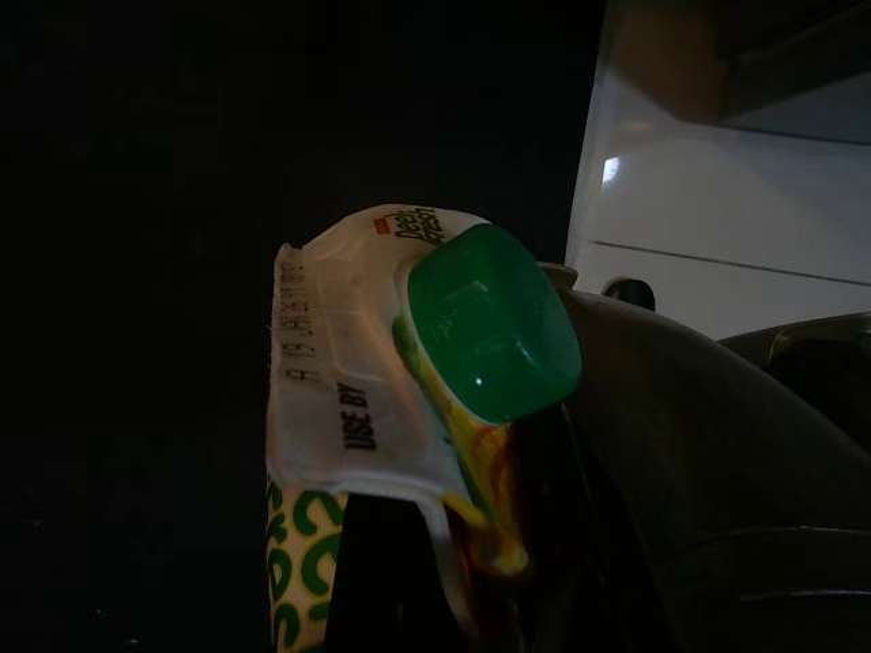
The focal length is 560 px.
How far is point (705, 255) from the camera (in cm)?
60.0
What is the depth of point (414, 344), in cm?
7.1
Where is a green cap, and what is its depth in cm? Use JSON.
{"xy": [489, 327], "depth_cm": 6.5}
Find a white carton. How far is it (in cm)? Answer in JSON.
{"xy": [349, 408], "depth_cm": 6.5}
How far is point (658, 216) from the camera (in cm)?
58.9
